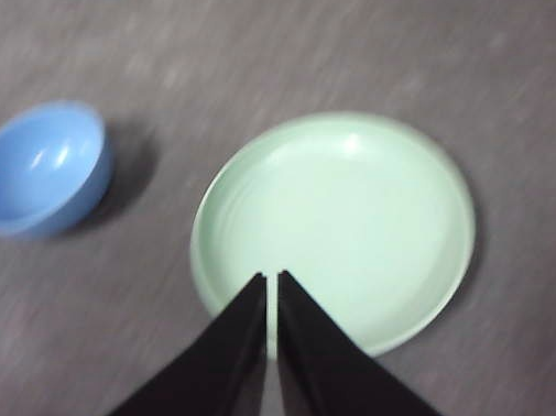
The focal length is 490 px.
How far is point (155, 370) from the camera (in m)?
0.353
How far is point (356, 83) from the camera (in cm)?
46.5
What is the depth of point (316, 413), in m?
0.073
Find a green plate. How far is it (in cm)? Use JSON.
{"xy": [350, 203], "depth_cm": 39.0}
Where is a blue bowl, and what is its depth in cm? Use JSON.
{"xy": [39, 175], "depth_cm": 47.9}
